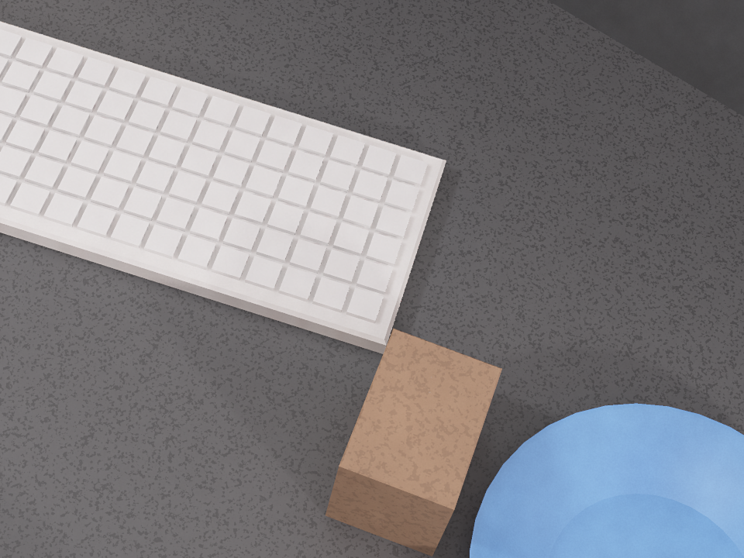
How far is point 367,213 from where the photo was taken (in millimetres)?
794

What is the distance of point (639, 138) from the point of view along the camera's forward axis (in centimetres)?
87.0

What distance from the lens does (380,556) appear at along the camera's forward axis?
708mm

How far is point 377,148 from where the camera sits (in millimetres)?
818

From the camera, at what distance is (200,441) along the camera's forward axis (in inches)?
28.65

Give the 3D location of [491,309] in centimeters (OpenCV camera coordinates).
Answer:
(6.7, 1.7, 79.2)

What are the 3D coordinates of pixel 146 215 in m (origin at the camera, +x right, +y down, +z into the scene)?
(-0.123, -0.034, 0.774)

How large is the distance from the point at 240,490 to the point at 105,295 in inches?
5.23

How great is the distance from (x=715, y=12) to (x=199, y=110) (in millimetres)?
311

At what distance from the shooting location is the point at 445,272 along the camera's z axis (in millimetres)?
801

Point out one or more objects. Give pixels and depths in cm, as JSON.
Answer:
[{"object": "keyboard", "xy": [208, 189], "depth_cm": 78.8}]

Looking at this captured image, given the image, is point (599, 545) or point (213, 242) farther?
point (213, 242)

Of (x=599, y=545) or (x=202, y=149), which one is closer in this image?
(x=599, y=545)

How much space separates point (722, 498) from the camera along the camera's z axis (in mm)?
740

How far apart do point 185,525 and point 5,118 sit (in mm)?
257

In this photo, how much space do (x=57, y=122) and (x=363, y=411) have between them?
10.14 inches

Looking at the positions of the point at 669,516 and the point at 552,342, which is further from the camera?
the point at 552,342

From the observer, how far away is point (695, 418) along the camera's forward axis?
74.5cm
